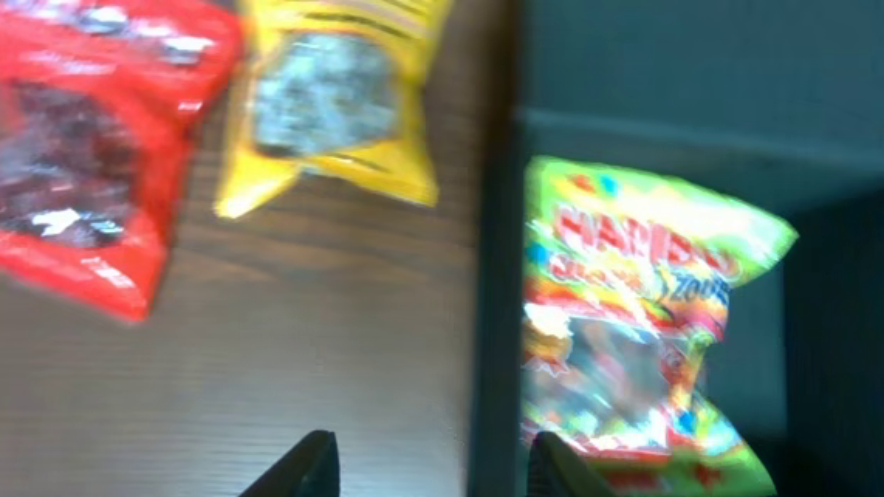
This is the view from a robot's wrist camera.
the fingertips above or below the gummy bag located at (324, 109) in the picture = below
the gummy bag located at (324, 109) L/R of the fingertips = left
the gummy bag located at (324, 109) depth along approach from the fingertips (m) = 0.186
